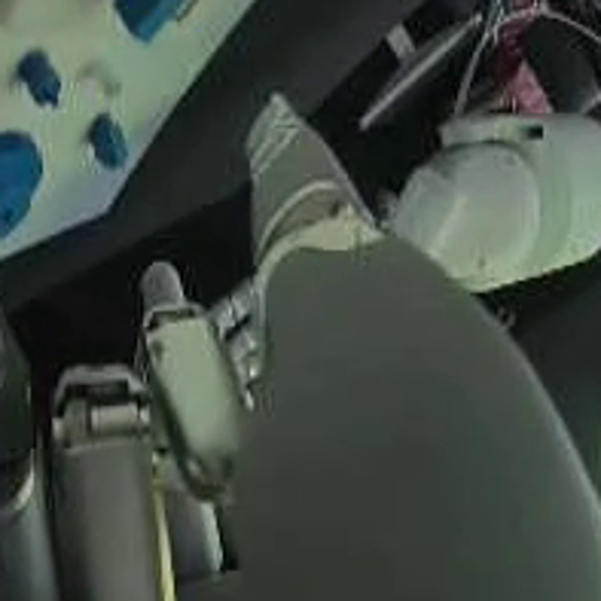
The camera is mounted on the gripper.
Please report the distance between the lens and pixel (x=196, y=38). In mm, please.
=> about 228 millimetres
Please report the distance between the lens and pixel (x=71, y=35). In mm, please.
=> about 146 millimetres
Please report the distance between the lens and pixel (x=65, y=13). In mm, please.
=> about 127 millimetres
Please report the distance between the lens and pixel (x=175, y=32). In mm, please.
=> about 204 millimetres
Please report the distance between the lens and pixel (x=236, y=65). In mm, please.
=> about 308 millimetres
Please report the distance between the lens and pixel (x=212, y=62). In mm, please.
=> about 274 millimetres
